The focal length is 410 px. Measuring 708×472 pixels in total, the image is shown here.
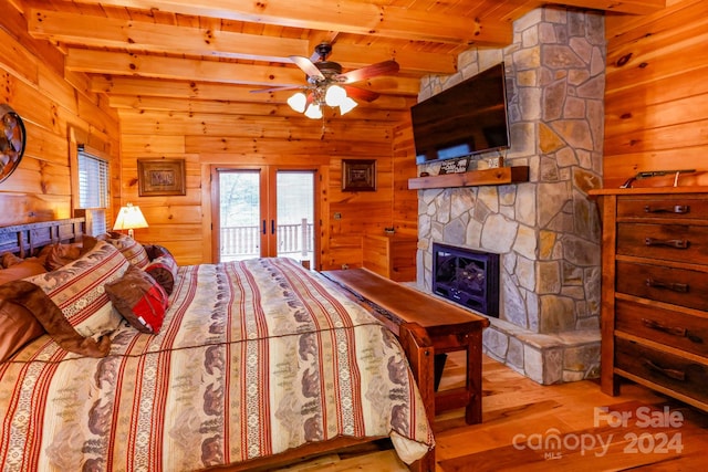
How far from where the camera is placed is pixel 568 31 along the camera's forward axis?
3113mm

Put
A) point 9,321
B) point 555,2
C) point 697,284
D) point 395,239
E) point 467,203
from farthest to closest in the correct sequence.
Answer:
point 395,239, point 467,203, point 555,2, point 697,284, point 9,321

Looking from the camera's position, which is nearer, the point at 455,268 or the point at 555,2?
the point at 555,2

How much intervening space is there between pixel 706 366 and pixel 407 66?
312 cm

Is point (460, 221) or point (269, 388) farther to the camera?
point (460, 221)

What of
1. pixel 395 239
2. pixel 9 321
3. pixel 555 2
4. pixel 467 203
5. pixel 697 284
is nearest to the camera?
pixel 9 321

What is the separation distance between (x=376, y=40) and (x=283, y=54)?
0.85m

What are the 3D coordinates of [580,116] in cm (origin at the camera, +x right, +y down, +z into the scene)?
(176, -93, 316)

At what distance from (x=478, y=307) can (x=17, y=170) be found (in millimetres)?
3597

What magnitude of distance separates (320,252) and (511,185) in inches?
136

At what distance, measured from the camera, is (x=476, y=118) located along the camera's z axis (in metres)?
3.53

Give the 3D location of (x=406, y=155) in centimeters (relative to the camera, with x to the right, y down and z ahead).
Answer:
(79, -121, 611)

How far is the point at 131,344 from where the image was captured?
175cm

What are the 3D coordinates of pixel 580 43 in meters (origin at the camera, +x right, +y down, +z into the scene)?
(1.75, -1.49, 3.14)

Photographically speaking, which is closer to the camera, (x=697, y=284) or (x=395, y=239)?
(x=697, y=284)

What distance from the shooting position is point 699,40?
2559 mm

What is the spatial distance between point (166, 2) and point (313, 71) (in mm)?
939

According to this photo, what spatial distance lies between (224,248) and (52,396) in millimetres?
4512

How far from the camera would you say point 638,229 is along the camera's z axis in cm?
251

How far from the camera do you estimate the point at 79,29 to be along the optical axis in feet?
9.53

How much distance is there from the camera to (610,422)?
2.39 metres

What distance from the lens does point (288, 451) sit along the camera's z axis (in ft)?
5.98

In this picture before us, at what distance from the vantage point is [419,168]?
15.8 feet
